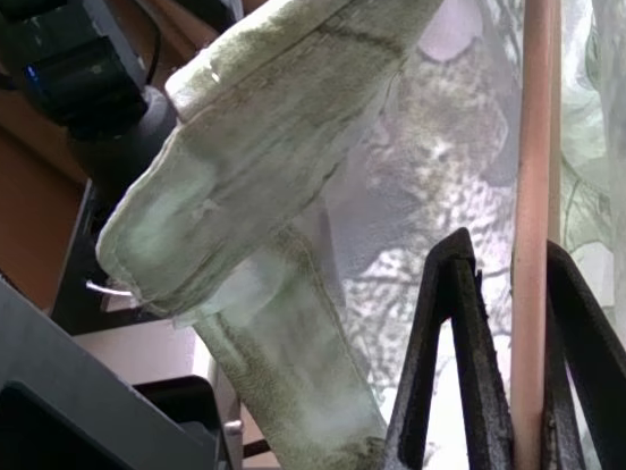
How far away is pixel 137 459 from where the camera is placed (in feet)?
1.388

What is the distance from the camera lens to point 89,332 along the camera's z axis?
24.12 inches

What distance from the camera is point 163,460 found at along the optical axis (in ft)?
1.472

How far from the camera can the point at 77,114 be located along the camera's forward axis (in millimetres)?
608

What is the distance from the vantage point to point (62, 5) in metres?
0.545

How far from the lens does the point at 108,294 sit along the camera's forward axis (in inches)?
24.79

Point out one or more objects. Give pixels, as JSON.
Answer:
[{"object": "hanger", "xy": [538, 99]}]

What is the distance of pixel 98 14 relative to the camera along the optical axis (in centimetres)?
55.8

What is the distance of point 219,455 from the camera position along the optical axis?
0.514 metres

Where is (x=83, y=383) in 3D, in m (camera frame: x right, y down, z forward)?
(-0.114, 0.076, 0.391)
